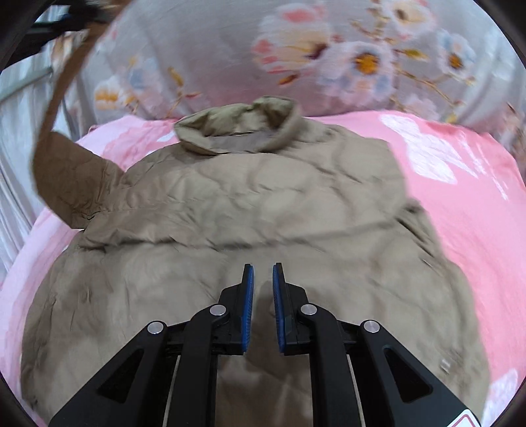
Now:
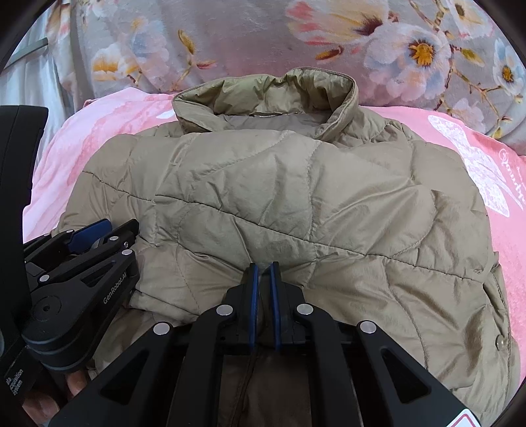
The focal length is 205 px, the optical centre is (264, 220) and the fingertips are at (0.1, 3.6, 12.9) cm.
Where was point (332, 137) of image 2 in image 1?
[281, 145]
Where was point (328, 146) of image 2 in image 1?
[266, 156]
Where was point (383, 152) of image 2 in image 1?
[319, 150]
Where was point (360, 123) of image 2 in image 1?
[307, 131]
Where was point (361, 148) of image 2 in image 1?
[305, 149]
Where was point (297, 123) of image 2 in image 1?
[263, 138]
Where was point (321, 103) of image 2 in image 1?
[278, 121]
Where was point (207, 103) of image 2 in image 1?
[198, 128]
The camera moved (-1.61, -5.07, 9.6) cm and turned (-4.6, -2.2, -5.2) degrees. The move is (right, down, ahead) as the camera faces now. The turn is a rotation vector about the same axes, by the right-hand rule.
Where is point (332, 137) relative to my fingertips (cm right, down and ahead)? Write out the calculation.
Same point in image 1: (281, 145)
Lens distortion: too large to triangulate
Depth ≈ 18.9 cm
Right of the camera ≈ 6.9 cm
Down from the camera ≈ -8.5 cm
From the fingertips = (right, down, depth) - fingertips = (6.9, -8.5, 18.9) - (0.1, 3.6, 12.9) = (6.8, -12.1, 6.0) cm
Is that point where the fingertips would close? no
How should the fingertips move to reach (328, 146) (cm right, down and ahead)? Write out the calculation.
Same point in image 1: (266, 156)
Lens distortion: too large to triangulate
Depth ≈ 12.9 cm
Right of the camera ≈ 4.3 cm
Down from the camera ≈ -5.1 cm
From the fingertips = (right, down, depth) - fingertips = (4.3, -5.1, 12.9) - (0.1, 3.6, 12.9) = (4.2, -8.7, 0.0) cm
Is that point where the fingertips would close? no
